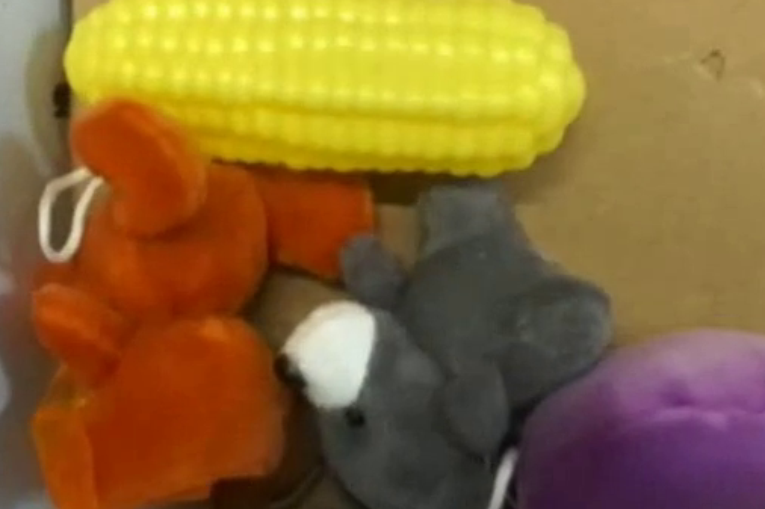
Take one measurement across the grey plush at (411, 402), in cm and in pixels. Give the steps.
Physical span ≈ 6.0 cm
Opposite edges: (350, 494), (524, 232)
Apparent span = √((524 - 350)² + (494 - 232)²) = 315 px
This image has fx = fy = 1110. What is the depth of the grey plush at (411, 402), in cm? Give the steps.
Depth = focal length × physical span / apparent span = 1110 × 6.0 / 315 = 21.1 cm
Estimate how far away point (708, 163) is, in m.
0.22
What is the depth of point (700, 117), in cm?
21.9
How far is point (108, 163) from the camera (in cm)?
19.6
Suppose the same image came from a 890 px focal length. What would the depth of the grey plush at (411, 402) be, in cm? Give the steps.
Depth = focal length × physical span / apparent span = 890 × 6.0 / 315 = 17.0 cm
